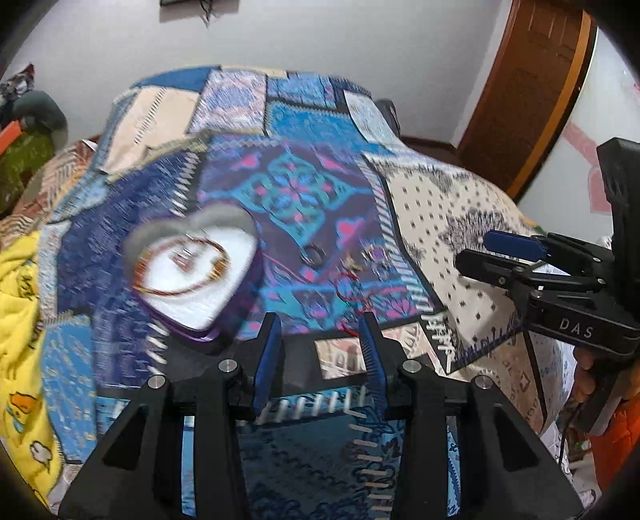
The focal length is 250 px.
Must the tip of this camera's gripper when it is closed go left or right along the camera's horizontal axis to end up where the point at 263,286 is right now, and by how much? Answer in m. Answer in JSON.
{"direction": "left", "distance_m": 0.040}

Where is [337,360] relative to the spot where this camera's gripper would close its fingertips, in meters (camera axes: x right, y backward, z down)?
(0.011, -0.015, 0.030)

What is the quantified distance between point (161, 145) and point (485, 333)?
1.858ft

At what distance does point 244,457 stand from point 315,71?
1.571 meters

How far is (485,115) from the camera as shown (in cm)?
140.6

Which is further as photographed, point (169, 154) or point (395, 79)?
point (395, 79)

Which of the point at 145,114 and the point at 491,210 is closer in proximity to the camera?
the point at 491,210

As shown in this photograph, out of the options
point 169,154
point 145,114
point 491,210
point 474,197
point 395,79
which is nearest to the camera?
point 169,154

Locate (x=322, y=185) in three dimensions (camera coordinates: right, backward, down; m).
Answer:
(0.001, -0.235, -0.072)

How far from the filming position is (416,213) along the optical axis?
26.2cm

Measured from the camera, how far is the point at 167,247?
0.146 meters

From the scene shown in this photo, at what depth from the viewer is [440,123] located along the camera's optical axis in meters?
1.669

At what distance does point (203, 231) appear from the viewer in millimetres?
163

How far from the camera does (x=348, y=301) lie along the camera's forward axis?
0.593 ft

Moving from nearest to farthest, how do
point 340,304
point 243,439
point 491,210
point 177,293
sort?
point 243,439 < point 177,293 < point 340,304 < point 491,210

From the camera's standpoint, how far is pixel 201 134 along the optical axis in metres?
0.326

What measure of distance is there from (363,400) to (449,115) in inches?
87.59

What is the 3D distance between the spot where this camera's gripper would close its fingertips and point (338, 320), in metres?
0.040

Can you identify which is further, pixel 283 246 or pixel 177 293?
pixel 283 246

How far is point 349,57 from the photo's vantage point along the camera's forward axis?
1.087m

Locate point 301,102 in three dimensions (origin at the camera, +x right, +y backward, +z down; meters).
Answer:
(-0.052, -0.539, -0.397)

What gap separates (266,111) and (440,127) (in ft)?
6.077

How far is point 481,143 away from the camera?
5.080 ft

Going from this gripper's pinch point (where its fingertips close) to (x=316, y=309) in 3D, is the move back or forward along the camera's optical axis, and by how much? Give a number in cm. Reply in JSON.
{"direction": "forward", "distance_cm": 3.8}

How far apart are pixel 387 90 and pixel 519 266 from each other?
1.698 meters

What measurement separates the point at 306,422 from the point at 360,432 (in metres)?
0.032

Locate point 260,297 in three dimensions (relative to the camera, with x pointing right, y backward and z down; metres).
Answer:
(-0.042, -0.163, 0.027)
